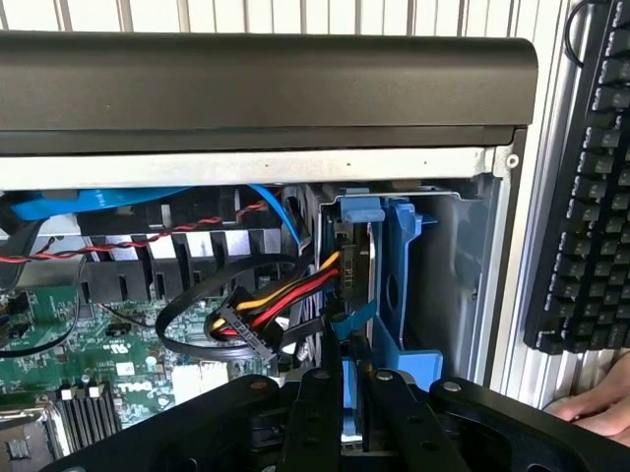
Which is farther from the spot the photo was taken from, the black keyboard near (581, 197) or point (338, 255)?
the black keyboard near (581, 197)
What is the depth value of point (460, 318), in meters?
Its depth is about 0.19 meters.
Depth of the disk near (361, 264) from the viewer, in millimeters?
164 millimeters.
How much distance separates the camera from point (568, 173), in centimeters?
I'd say 31 centimeters.
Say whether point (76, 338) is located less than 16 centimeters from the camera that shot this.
no
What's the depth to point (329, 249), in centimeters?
Estimated at 16 centimeters.
